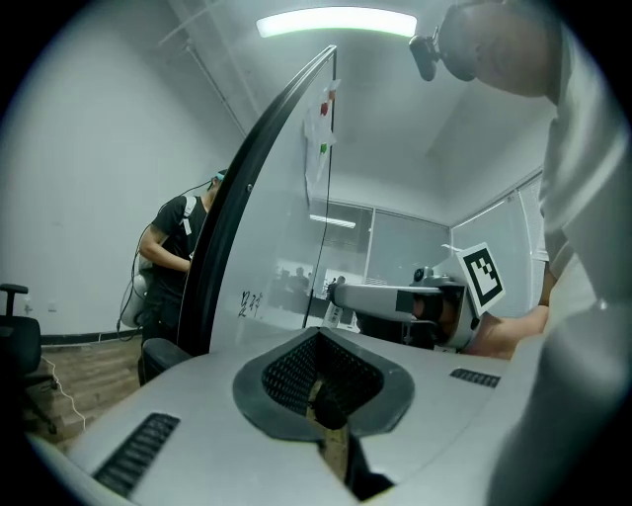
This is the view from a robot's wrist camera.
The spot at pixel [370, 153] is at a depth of 214.7cm.
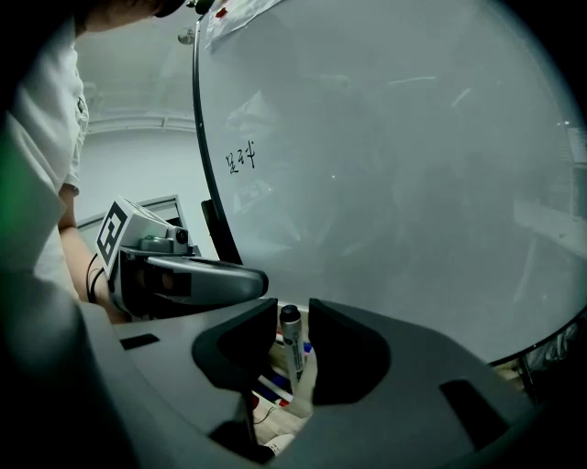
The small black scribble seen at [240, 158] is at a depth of 13.6cm.
